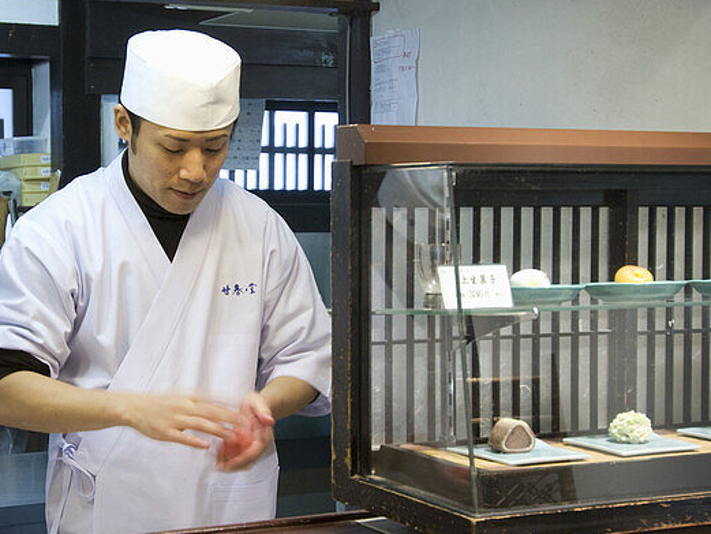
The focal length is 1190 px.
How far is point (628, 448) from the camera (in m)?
1.940
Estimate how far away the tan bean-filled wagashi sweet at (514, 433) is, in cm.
184.7
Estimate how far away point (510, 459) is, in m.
1.814
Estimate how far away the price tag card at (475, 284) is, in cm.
181.2
